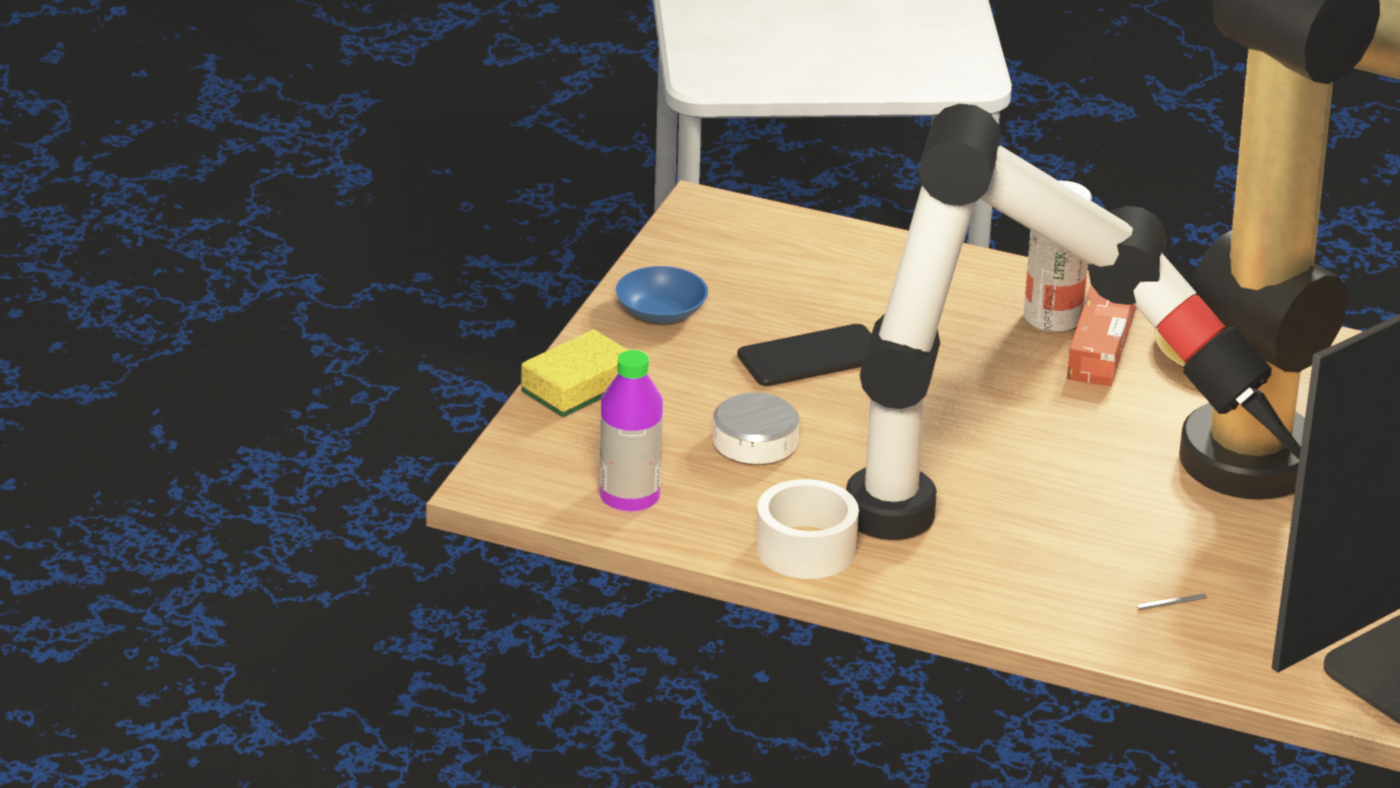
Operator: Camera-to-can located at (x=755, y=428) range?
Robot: 13.0 ft
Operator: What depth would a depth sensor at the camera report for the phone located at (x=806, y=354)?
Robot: 13.5 ft
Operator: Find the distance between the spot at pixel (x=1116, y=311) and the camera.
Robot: 13.6 ft
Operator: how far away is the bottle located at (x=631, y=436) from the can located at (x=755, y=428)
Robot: 0.5 ft
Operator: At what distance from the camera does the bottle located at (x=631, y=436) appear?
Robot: 12.6 ft
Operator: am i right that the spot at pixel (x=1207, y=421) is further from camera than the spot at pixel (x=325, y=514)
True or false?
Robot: false
